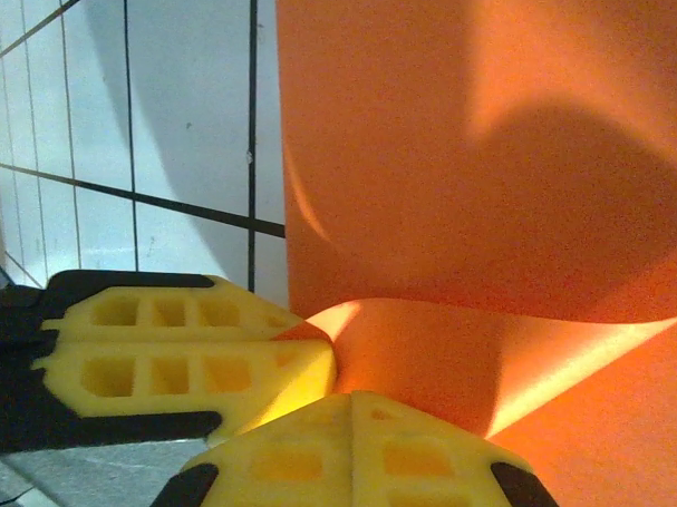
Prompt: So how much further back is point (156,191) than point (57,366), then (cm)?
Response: 9.9 cm.

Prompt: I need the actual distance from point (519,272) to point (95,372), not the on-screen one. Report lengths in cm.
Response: 8.8 cm.

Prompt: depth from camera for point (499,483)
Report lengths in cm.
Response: 5.8 cm.

